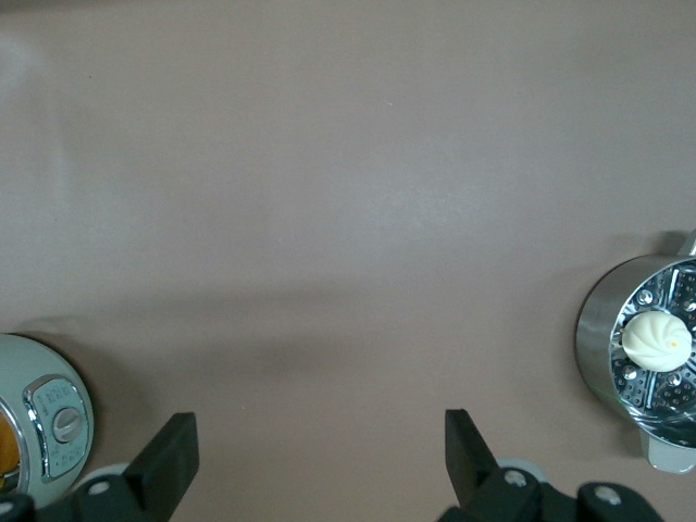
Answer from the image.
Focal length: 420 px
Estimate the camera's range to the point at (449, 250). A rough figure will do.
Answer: 571mm
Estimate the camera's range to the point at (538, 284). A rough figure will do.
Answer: 573mm
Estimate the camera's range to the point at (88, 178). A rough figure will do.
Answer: 567mm
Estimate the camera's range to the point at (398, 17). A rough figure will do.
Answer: 550mm
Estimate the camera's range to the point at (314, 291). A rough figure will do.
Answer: 575mm
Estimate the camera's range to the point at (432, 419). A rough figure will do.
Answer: 586mm
